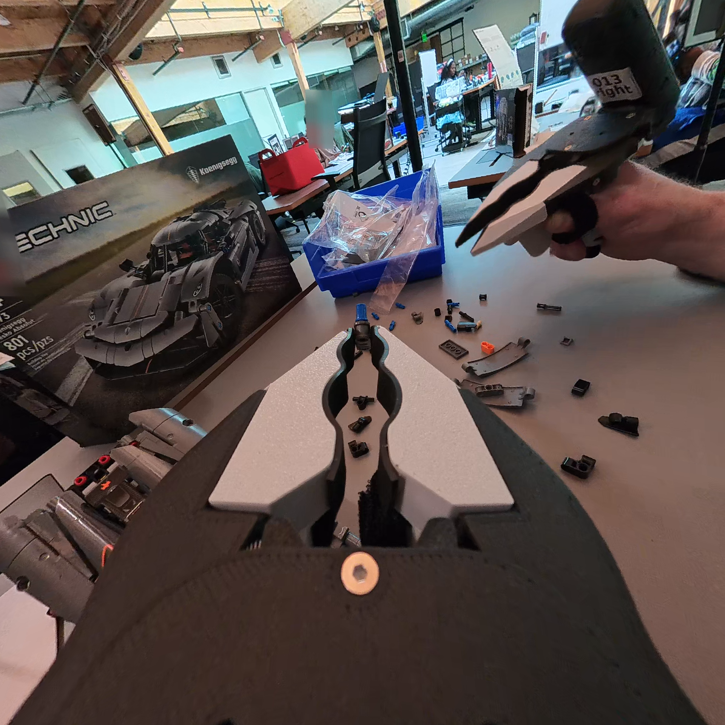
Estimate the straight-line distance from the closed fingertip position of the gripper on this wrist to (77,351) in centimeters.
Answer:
38.7

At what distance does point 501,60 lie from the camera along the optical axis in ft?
5.174

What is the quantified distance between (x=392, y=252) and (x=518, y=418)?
340mm

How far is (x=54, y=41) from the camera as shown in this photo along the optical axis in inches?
170.60

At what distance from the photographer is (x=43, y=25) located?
421.0 centimetres

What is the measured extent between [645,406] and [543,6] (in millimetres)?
6018

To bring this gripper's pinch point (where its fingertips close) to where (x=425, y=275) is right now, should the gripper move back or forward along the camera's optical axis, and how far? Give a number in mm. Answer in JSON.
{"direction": "forward", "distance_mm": 323}

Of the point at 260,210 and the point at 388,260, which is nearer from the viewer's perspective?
the point at 388,260

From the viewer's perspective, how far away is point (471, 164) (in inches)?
64.13

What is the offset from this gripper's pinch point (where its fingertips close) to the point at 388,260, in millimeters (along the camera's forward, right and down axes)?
(306, 39, -138)

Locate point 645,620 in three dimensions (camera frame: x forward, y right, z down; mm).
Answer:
(151, 140, 128)

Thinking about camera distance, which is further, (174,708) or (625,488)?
(625,488)

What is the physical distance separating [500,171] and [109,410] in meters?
1.662

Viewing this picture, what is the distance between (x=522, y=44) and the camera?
15.441ft

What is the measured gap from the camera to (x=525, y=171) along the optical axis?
11.22 inches

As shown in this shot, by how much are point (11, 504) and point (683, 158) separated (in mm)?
2262

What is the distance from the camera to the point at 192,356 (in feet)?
1.500

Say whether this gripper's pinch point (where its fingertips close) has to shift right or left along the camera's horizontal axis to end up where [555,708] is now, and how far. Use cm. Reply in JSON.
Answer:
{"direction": "right", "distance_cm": 2.3}

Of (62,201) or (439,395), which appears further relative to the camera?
(62,201)

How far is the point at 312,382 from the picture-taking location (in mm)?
98

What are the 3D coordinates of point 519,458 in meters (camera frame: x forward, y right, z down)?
(0.073, 0.038, 0.023)

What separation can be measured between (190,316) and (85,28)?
7737mm

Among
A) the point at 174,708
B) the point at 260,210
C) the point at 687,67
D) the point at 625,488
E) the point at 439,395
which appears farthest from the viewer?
the point at 687,67

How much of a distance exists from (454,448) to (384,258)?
430 mm

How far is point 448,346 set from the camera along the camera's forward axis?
0.343 meters

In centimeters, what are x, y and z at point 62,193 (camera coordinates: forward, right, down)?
(32.1, -31.6, -17.8)

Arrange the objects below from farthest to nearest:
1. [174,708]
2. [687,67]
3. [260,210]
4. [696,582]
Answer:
[687,67] > [260,210] > [696,582] > [174,708]
